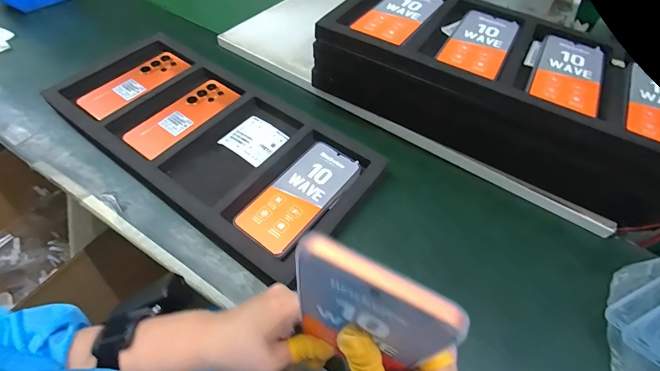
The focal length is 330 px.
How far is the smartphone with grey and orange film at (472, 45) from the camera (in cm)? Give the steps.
Opposite edges: (489, 14), (465, 71)
Actual span: about 8.2 cm
Apparent span = sqrt((489 - 465)^2 + (71 - 14)^2) = 62 px
Depth = focal length * actual span / apparent span = 330 * 8.2 / 62 = 43.6 cm
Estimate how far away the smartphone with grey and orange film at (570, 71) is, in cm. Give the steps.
Opposite edges: (534, 65), (601, 84)
Actual span: about 8.9 cm
Apparent span = sqrt((601 - 534)^2 + (84 - 65)^2) = 70 px
Depth = focal length * actual span / apparent span = 330 * 8.9 / 70 = 42.0 cm
